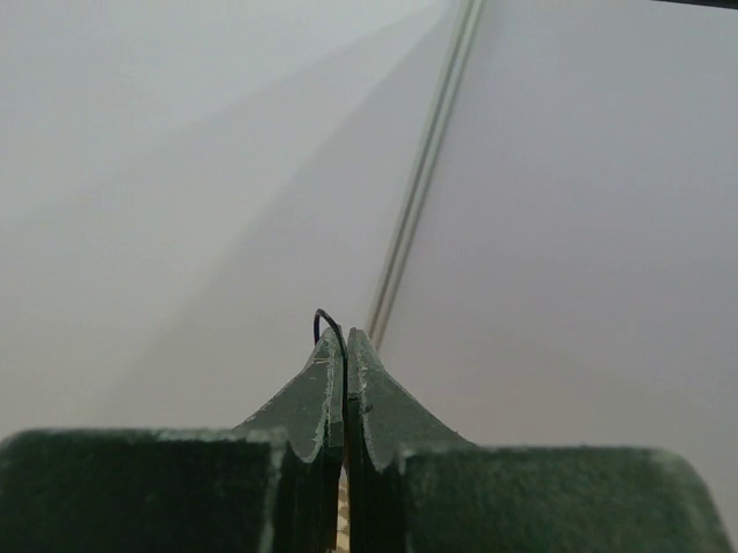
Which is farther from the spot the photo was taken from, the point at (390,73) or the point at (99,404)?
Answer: point at (390,73)
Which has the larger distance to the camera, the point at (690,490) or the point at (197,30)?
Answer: point at (197,30)
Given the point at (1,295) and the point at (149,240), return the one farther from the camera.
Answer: point at (149,240)
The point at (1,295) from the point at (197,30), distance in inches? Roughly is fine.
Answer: 10
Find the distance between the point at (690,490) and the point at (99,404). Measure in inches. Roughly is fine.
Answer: 21
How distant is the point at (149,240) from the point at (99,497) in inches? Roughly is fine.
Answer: 18
